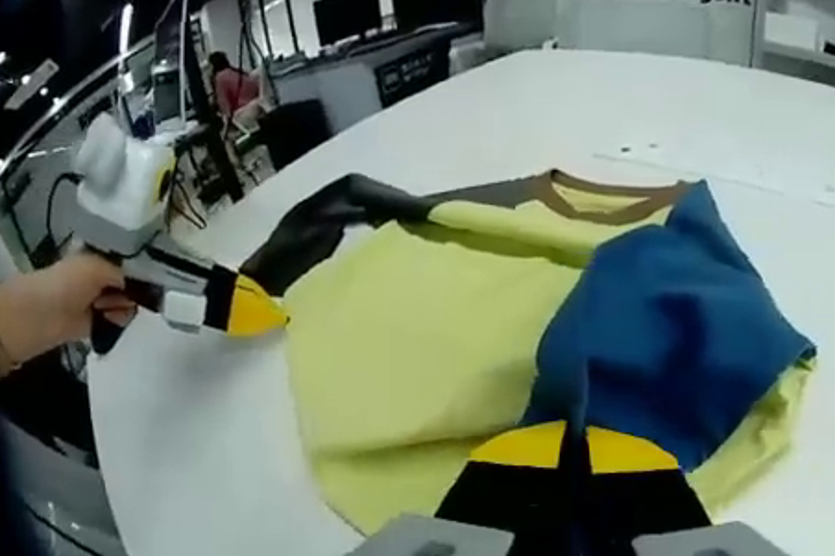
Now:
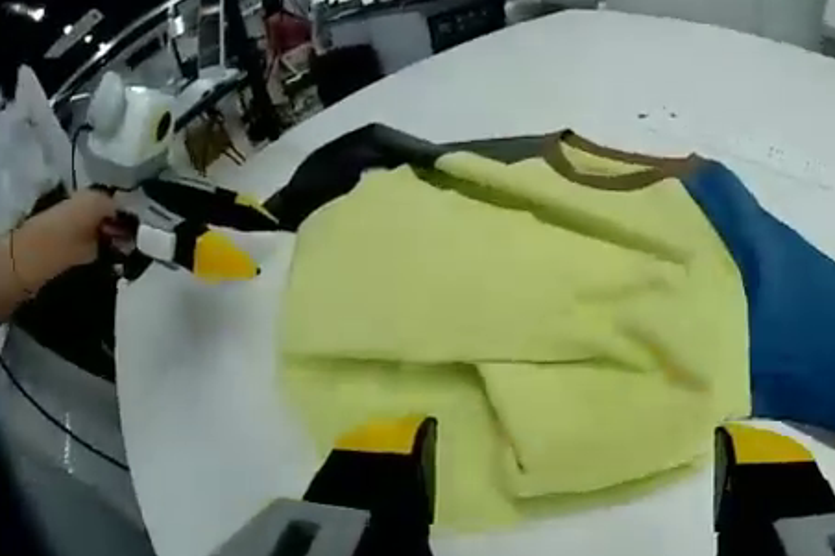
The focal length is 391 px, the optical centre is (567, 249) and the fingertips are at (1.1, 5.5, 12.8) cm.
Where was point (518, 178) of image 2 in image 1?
[523, 223]
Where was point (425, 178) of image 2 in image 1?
[417, 232]
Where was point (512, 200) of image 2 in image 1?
[522, 247]
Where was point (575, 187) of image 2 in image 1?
[580, 226]
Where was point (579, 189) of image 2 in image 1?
[584, 227]
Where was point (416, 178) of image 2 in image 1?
[407, 233]
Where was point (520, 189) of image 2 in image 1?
[528, 234]
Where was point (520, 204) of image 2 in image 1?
[531, 250]
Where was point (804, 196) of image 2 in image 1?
[787, 208]
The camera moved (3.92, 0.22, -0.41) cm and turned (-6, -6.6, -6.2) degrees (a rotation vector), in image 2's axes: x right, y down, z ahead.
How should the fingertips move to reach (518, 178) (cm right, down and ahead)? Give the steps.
Match in image 1: (523, 223)
Lens distortion: small
Without the rotation = (523, 223) rotated by (6, 6.6, 6.2) degrees = (573, 180)
Disparity in x = 573 - 518 = 55 px
Pixels from centre = 573 - 567 = 6 px
Depth = (focal length * move right - pixels from centre * move ahead) / disparity = (391 * 3.92 - 6 * (-0.41)) / 55 = (1532.72 - (-2.46)) / 55 = 1535.18 / 55 = 27.9 cm
Right of the camera = (x - centre x) * depth / focal length = (518 - 567) * 27.9 / 391 = -3.5 cm
Down from the camera = (y - centre y) * depth / focal length = (178 - 249) * 27.9 / 391 = -5.1 cm
From the fingertips = (right, down, depth) - fingertips = (-3.5, -5.1, 27.9) - (1.1, 5.5, 12.8) = (-4.6, -10.6, 15.1) cm
Would the fingertips close on that exact spot? no
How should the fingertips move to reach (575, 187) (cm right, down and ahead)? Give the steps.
Match in image 1: (580, 226)
Lens distortion: small
Without the rotation = (580, 226) rotated by (6, 6.6, 6.2) degrees = (631, 188)
Disparity in x = 631 - 575 = 56 px
Pixels from centre = 631 - 567 = 64 px
Depth = (focal length * move right - pixels from centre * move ahead) / disparity = (391 * 3.92 - 64 * (-0.41)) / 56 = (1532.72 - (-26.24)) / 56 = 1558.96 / 56 = 27.8 cm
Right of the camera = (x - centre x) * depth / focal length = (575 - 567) * 27.8 / 391 = 0.6 cm
Down from the camera = (y - centre y) * depth / focal length = (187 - 249) * 27.8 / 391 = -4.4 cm
From the fingertips = (right, down, depth) - fingertips = (0.6, -4.4, 27.8) - (1.1, 5.5, 12.8) = (-0.5, -9.9, 15.0) cm
Would the fingertips close on that exact spot? no
